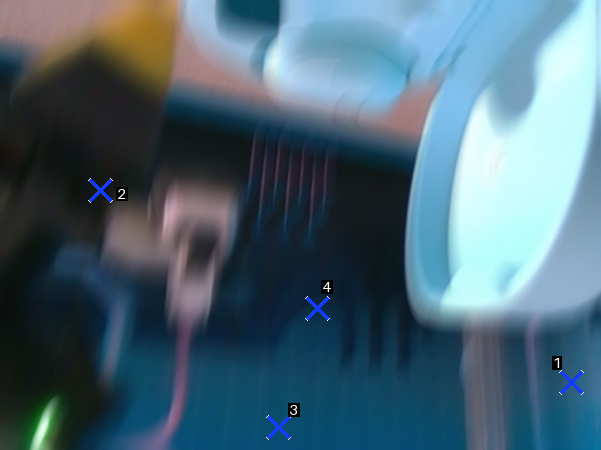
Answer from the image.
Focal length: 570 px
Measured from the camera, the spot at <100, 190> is 242 mm away.
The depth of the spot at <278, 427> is 697 mm.
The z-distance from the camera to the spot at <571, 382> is 684 mm.
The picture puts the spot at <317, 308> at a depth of 754 mm.
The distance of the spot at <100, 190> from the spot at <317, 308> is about 537 mm.
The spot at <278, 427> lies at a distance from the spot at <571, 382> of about 362 mm.
